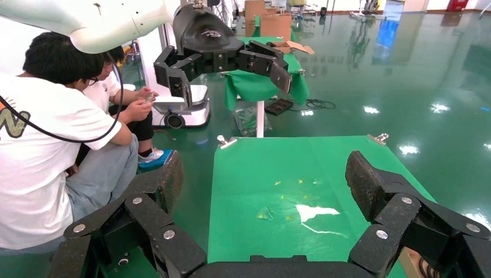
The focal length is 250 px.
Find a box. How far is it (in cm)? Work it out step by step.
Position in the image: (275, 22)
Edge pixels: (260, 27), (290, 27)
Apparent size = 290 - 260 = 30 px
True size ~ 31.3 cm
Distance = focal length * true size / apparent size = 250 * 31.3 / 30 = 260.8 cm
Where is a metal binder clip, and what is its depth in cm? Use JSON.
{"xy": [226, 144], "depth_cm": 86.5}
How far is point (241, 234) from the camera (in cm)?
56.8
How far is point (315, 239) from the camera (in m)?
0.551
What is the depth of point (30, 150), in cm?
71.3
